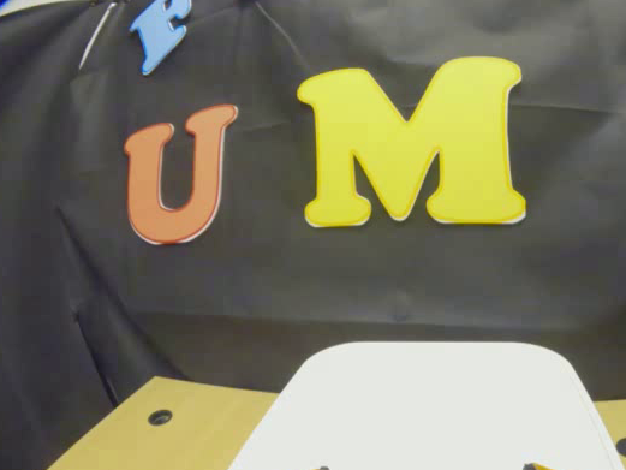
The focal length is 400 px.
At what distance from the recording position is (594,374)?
465mm

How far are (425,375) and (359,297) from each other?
38.9cm

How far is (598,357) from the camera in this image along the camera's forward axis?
45.9cm

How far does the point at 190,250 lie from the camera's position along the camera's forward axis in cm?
75.6

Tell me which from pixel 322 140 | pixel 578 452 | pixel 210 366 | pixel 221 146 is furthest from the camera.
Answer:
pixel 210 366

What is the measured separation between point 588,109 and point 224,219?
64.2 cm

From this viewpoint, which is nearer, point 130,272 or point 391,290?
point 391,290

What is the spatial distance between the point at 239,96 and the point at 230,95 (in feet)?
0.083

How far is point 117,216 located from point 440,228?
0.732m

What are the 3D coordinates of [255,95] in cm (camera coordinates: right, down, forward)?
(-12.4, -29.6, 67.3)

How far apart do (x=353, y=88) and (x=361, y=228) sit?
26.7 centimetres

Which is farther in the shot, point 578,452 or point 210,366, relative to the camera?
point 210,366

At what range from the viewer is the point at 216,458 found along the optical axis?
1.756ft

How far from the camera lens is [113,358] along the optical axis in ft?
3.040

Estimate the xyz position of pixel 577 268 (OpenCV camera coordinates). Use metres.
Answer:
(0.380, 0.041, 0.465)

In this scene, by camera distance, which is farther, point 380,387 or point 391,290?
point 391,290

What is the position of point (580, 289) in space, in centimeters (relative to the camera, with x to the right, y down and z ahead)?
(39.1, 7.6, 46.4)

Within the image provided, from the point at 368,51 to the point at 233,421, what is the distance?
774 mm

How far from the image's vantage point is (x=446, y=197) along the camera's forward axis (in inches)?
21.56

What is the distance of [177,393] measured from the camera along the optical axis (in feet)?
2.549

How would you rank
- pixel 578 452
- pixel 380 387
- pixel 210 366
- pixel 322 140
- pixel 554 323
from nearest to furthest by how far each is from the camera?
1. pixel 578 452
2. pixel 380 387
3. pixel 554 323
4. pixel 322 140
5. pixel 210 366

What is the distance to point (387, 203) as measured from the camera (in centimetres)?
58.7

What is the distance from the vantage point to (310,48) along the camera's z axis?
0.621m
